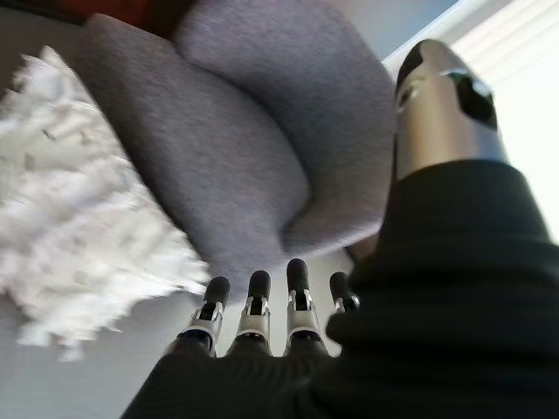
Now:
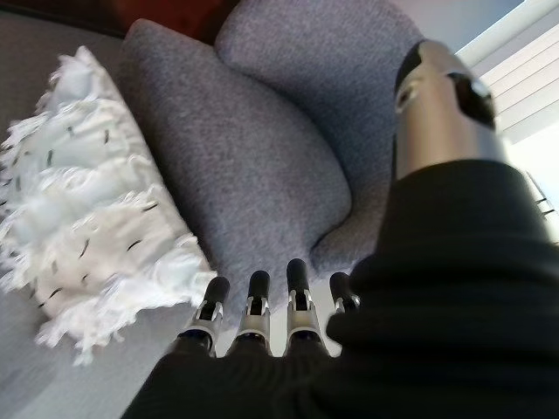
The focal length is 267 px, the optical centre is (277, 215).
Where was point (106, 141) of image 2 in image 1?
[84, 143]
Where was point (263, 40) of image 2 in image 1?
[223, 39]
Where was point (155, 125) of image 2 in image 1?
[125, 124]
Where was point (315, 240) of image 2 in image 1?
[284, 227]
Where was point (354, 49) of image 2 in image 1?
[305, 50]
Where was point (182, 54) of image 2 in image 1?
[144, 51]
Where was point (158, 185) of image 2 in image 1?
[140, 184]
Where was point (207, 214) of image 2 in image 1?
[188, 209]
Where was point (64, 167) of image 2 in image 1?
[44, 170]
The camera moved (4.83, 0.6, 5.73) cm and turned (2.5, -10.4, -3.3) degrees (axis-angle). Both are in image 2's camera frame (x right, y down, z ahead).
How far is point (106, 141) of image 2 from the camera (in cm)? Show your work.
Same point in image 1: (84, 143)
Lens distortion: small
With the camera's turn undone = (84, 143) rotated by (-2.5, 10.4, 3.3) degrees = (155, 154)
Disparity in x = 155 - 106 = 49 px
Pixels from centre = 155 - 277 = -122 px
Depth = (focal length × move right - pixels from centre × move ahead) / disparity = (267 × 4.83 - (-122) × 5.73) / 49 = (1289.61 - (-699.06)) / 49 = 1988.67 / 49 = 40.6 cm
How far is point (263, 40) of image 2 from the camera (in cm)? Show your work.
Same point in image 1: (223, 39)
Lens distortion: small
With the camera's turn undone = (223, 39) rotated by (-2.5, 10.4, 3.3) degrees = (282, 57)
Disparity in x = 282 - 263 = 19 px
Pixels from centre = 282 - 277 = 5 px
Depth = (focal length × move right - pixels from centre × move ahead) / disparity = (267 × 4.83 - 5 × 5.73) / 19 = (1289.61 - 28.65) / 19 = 1260.96 / 19 = 66.4 cm
